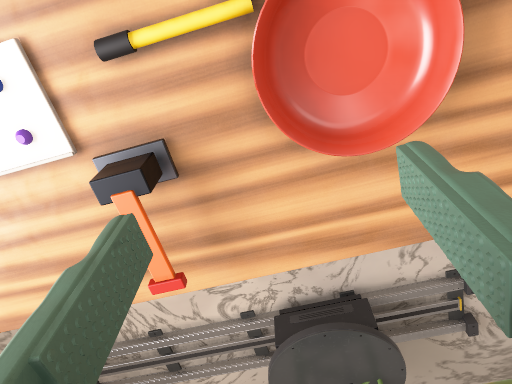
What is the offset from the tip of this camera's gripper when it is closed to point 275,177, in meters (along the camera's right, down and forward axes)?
(0.020, -0.023, 0.298)

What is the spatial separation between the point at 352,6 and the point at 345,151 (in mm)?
140

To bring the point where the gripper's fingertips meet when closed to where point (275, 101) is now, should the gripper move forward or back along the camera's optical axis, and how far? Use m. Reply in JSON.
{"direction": "forward", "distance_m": 0.225}

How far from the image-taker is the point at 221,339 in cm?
159.6

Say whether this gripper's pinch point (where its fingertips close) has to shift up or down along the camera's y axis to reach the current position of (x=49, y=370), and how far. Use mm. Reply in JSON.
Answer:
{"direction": "down", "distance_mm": 38}

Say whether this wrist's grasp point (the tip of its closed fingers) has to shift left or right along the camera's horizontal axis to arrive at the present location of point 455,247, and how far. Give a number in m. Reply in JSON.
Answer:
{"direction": "right", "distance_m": 0.050}

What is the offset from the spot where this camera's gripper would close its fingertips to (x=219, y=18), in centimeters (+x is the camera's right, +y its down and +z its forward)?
(-3.9, -17.2, 20.8)

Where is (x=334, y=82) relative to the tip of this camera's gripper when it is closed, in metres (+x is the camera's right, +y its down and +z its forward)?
(0.079, -0.120, 0.241)

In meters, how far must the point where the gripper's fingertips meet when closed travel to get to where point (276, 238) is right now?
0.342

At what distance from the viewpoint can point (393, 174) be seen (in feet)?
1.443

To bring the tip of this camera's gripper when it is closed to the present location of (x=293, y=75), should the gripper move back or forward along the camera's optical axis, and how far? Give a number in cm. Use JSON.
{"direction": "forward", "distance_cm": 23.3}

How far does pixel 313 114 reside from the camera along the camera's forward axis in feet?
1.291

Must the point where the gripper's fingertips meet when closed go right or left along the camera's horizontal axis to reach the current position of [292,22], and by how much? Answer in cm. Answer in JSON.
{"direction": "right", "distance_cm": 3.2}

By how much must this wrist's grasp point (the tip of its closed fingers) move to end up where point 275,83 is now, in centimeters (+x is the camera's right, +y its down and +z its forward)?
(1.6, -11.6, 22.9)

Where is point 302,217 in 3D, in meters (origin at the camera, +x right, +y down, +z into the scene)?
(0.059, 0.032, 0.468)

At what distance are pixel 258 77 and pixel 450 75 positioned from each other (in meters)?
0.178

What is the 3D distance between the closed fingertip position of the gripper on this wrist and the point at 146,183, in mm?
266

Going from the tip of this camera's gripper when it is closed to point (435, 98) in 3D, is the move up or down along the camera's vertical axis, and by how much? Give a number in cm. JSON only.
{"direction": "up", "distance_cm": 9.5}

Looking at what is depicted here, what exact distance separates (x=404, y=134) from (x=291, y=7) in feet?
0.541

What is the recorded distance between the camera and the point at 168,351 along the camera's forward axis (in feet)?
5.304
